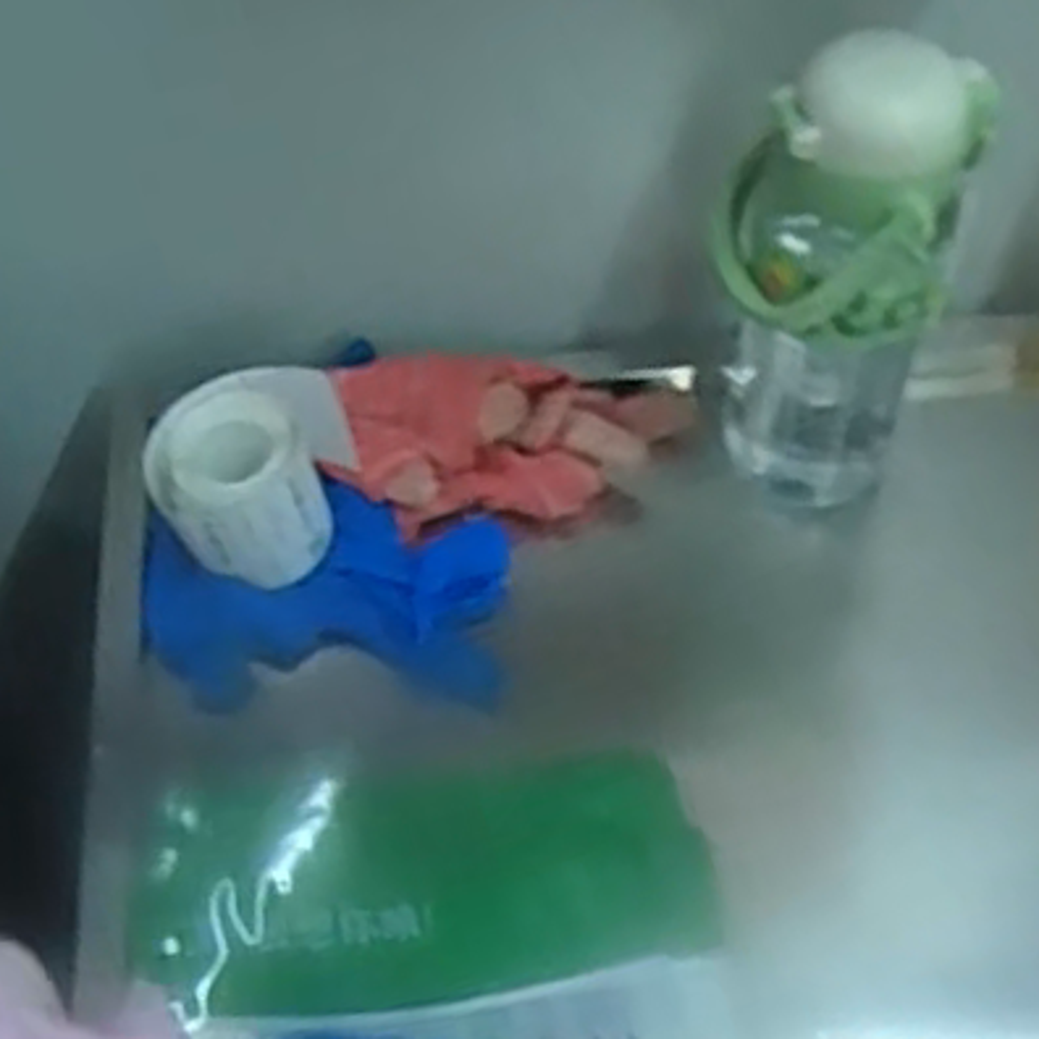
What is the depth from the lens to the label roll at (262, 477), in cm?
71.8
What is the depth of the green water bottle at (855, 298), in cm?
68.4
